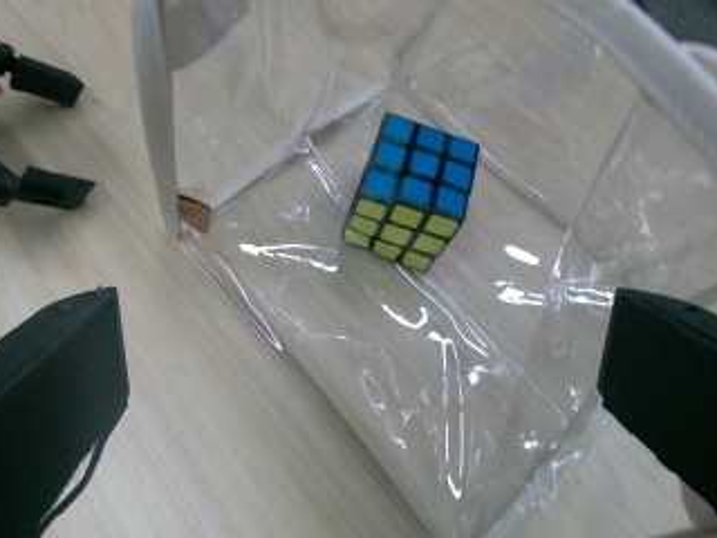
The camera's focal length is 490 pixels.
Q1. Jaw opening for the puzzle cube?
A1. 5.4 centimeters

Q2. Along the viewing direction, how far away is the puzzle cube?
A2. 24.8 centimeters

